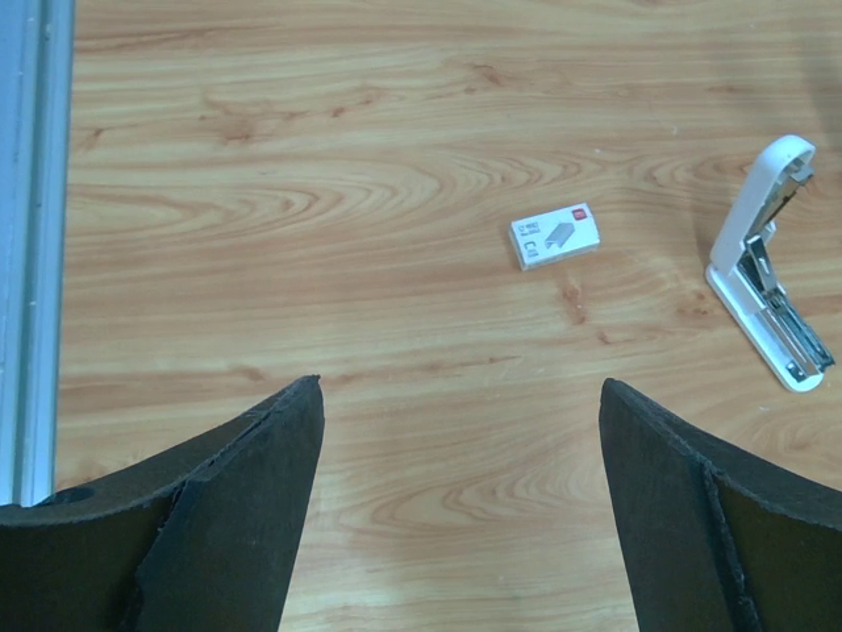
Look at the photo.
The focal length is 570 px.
- sideways move to the white stapler seen at (743, 282): right by 0.182 metres
- forward distance from the fingertips along the gripper's axis to the white stapler seen at (743, 282): 0.171 metres
